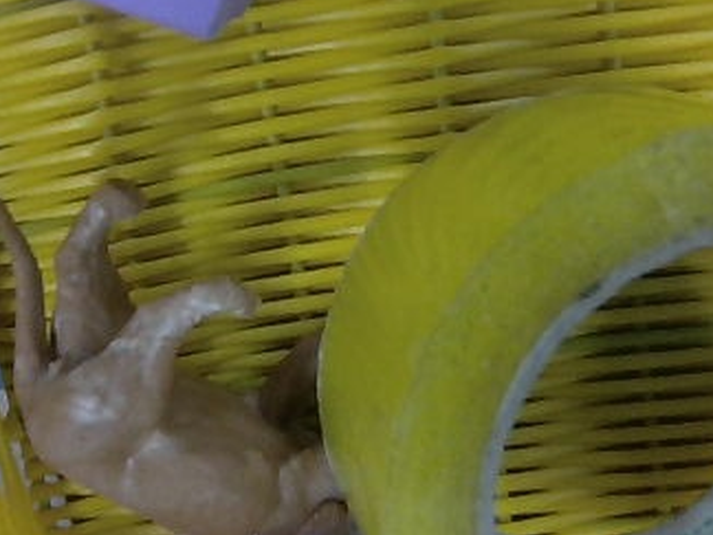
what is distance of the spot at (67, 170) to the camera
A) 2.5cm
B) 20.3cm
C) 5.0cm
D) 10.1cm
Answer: B) 20.3cm
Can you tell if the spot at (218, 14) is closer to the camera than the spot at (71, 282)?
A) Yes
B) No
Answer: A) Yes
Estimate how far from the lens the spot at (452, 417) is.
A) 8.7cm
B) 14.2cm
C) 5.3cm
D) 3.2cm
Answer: B) 14.2cm
